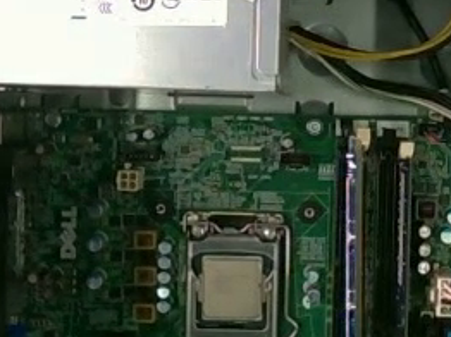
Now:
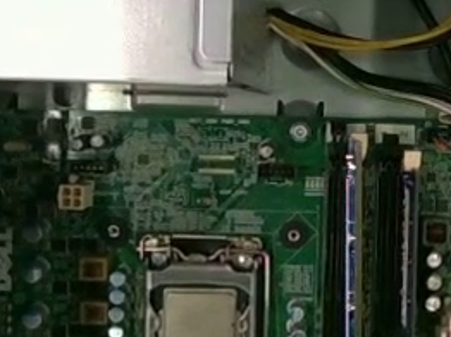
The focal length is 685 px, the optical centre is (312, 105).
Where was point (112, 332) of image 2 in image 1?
[160, 292]
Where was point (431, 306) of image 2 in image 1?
[422, 270]
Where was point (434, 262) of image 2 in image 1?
[425, 233]
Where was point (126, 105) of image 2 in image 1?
[170, 105]
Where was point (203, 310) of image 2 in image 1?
[235, 273]
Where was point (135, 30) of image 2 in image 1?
[210, 52]
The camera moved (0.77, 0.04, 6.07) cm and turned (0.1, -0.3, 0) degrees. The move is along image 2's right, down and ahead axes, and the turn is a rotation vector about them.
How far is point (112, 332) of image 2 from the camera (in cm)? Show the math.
In image 1: (160, 292)
Lens distortion: small
Corrected for the turn = (160, 292) rotated by (-0.1, 0.3, 0) degrees = (164, 293)
Disparity in x = 164 − 112 = 52 px
Pixels from centre = 164 − 312 = -148 px
Depth = (focal length × move right − pixels from centre × move ahead) / disparity = (685 × 0.77 − (-148) × 6.07) / 52 = (527.45 − (-898.36)) / 52 = 1425.81 / 52 = 27.4 cm
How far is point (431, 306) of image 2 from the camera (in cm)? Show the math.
In image 1: (422, 270)
Lens distortion: small
Corrected for the turn = (422, 270) rotated by (-0.1, 0.3, 0) degrees = (426, 271)
Disparity in y = 271 − 306 = -35 px
Pixels from centre = 271 − 105 = 166 px
Depth = (focal length × move down − pixels from centre × move ahead) / disparity = (685 × 0.04 − 166 × 6.07) / (-35) = (27.4 − 1007.62) / (-35) = -980.22 / (-35) = 28.0 cm
